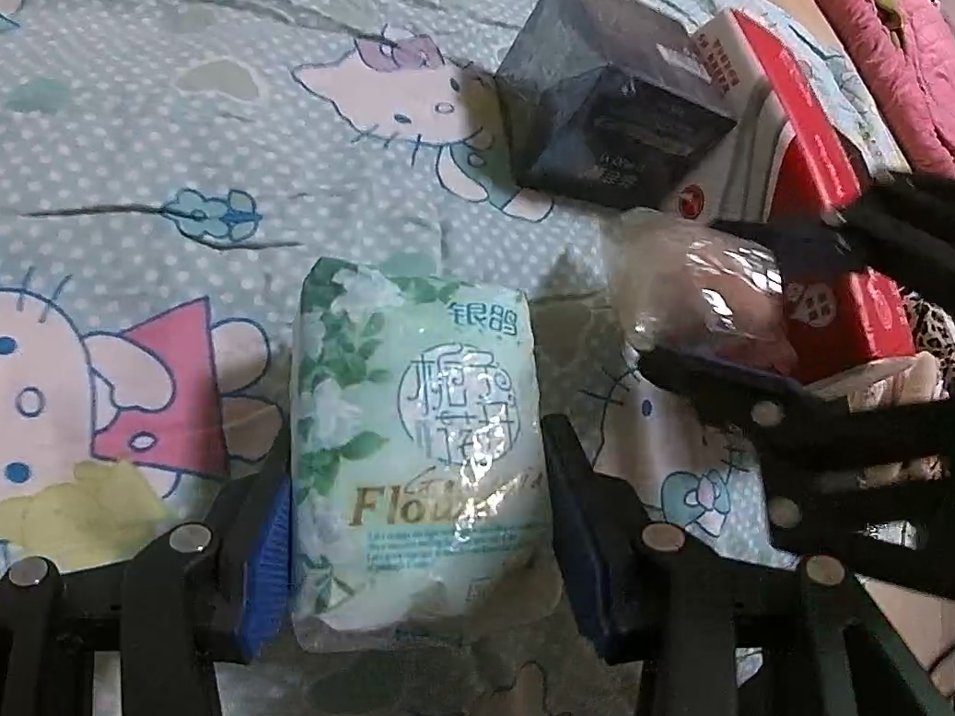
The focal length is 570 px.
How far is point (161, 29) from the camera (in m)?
0.176
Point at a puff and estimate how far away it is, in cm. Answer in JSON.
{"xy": [703, 295], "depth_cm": 16.2}
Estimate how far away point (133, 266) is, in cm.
14.1
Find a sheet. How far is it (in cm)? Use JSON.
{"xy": [86, 120], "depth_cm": 14.7}
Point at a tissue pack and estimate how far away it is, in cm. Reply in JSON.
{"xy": [417, 451], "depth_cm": 9.8}
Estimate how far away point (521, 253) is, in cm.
20.9
